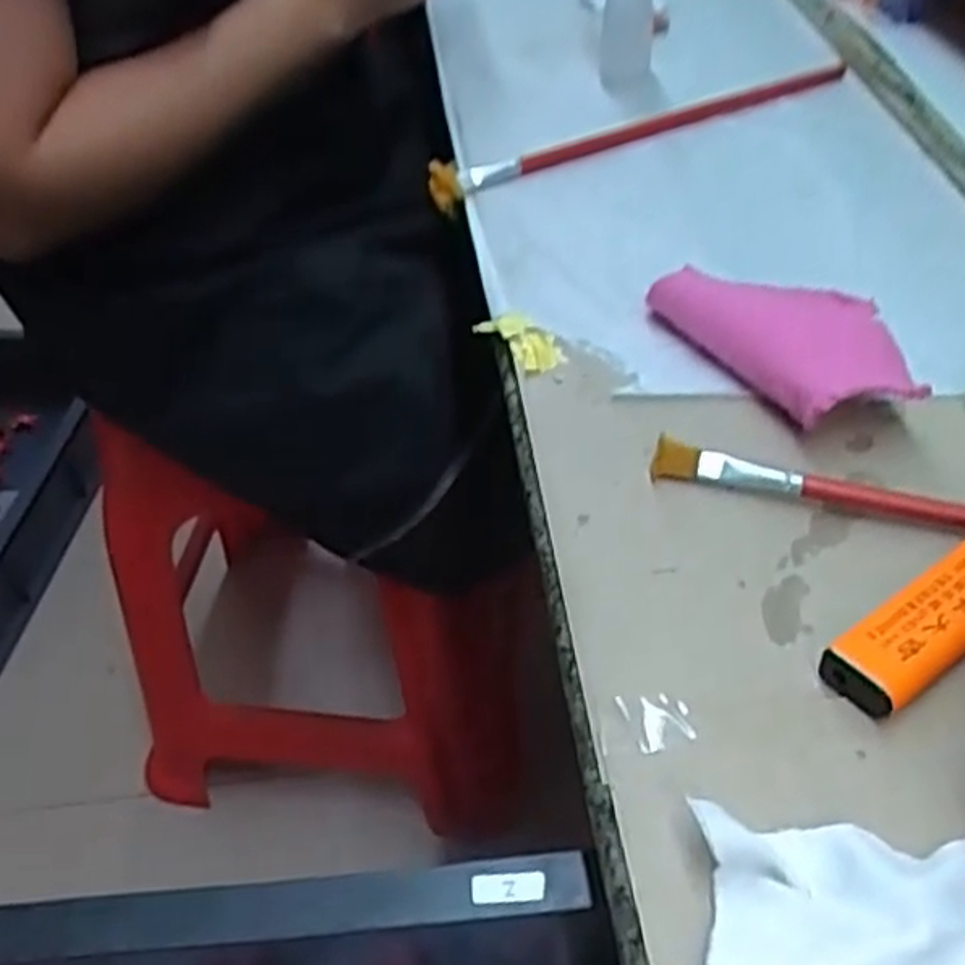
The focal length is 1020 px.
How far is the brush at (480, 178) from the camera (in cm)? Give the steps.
Edge pixels: (426, 179), (840, 79)
Actual size across the line of sight ~ 22.0 cm
Size in the image = sqrt((840 - 426)**2 + (179 - 79)**2) = 426 px
Depth = focal length * actual size / size in the image = 1020 * 22.0 / 426 = 52.7 cm
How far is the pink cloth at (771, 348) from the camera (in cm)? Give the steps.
Edge pixels: (646, 296), (929, 392)
Actual size across the line of sight ~ 11.0 cm
Size in the image = sqrt((929 - 646)**2 + (392 - 296)**2) = 299 px
Depth = focal length * actual size / size in the image = 1020 * 11.0 / 299 = 37.5 cm
